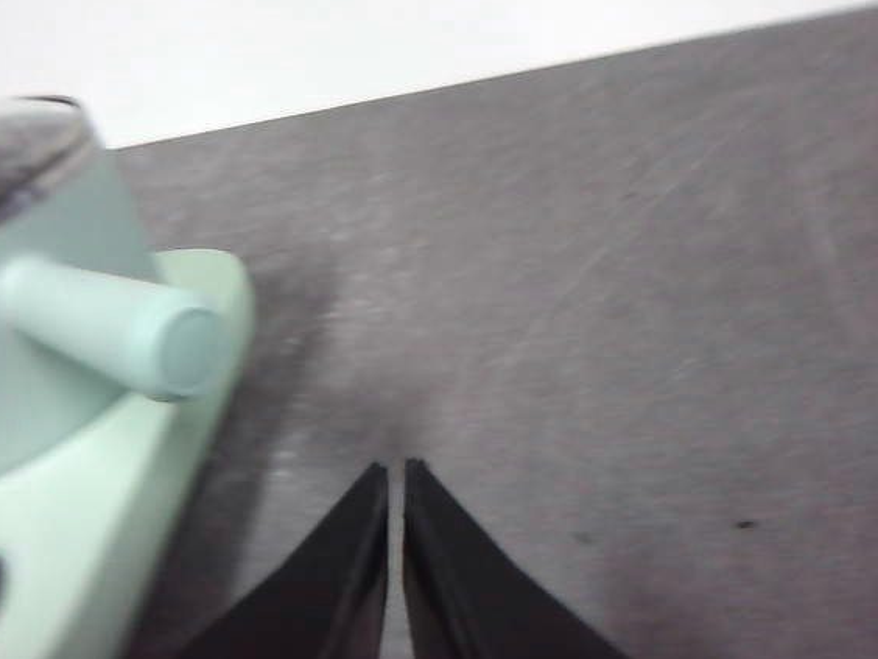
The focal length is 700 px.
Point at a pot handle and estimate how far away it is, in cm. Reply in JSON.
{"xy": [117, 329], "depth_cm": 18.7}
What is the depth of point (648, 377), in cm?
29.9
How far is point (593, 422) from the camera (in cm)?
28.4
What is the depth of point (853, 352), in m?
0.286
